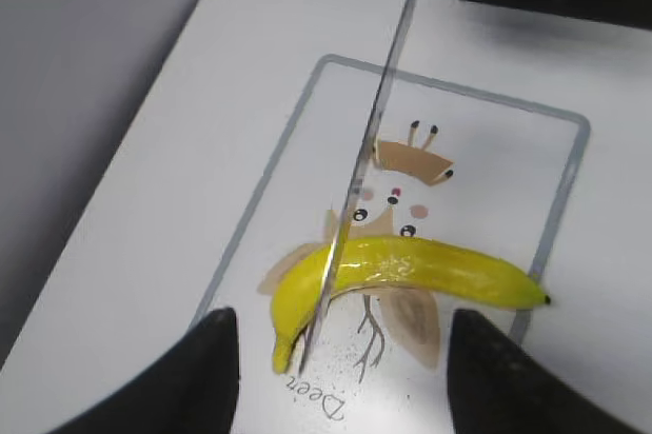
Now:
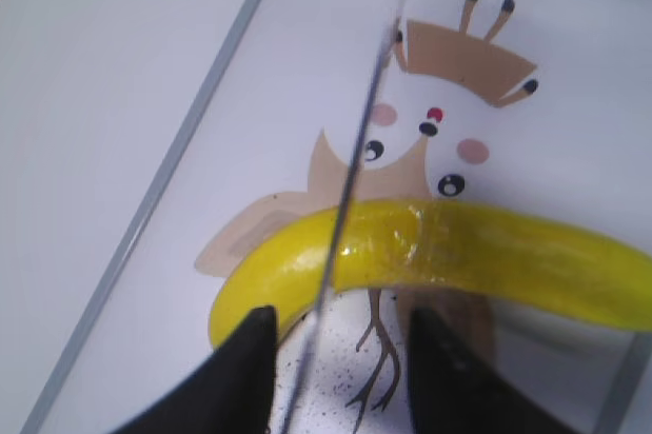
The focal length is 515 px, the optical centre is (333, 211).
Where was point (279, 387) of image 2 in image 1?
[313, 358]
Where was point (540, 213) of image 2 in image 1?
[459, 244]
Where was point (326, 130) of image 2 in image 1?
[332, 206]
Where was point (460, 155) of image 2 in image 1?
[412, 214]
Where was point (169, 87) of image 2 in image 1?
[238, 186]
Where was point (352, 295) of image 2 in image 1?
[353, 299]
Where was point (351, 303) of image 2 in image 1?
[352, 305]
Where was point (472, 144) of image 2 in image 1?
[418, 208]
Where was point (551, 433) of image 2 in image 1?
on the gripper
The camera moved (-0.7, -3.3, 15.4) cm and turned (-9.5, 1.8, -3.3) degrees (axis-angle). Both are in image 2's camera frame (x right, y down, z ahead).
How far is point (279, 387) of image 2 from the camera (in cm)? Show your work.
Same point in image 1: (313, 358)
Lens distortion: small
Corrected for the turn = (313, 358) rotated by (9.5, -1.8, 3.3) degrees = (292, 267)
Shift in y = 267 − 387 = -120 px
Pixels from centre = 267 − 211 = 56 px
Depth = (focal length × move down − pixels from centre × move ahead) ÷ shift = (515 × (-3.3) − 56 × 15.4) ÷ (-120) = (-1699.5 − 862.4) ÷ (-120) = -2561.9 ÷ (-120) = 21.3 cm
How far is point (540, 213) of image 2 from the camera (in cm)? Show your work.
Same point in image 1: (459, 244)
Lens distortion: small
Corrected for the turn = (459, 244) rotated by (9.5, -1.8, 3.3) degrees = (443, 165)
Shift in x = 443 − 540 = -97 px
Pixels from centre = 443 − 333 = 110 px
Depth = (focal length × move right − pixels from centre × move ahead) ÷ shift = (515 × (-0.7) − 110 × 15.4) ÷ (-97) = (-360.5 − 1694) ÷ (-97) = -2054.5 ÷ (-97) = 21.2 cm
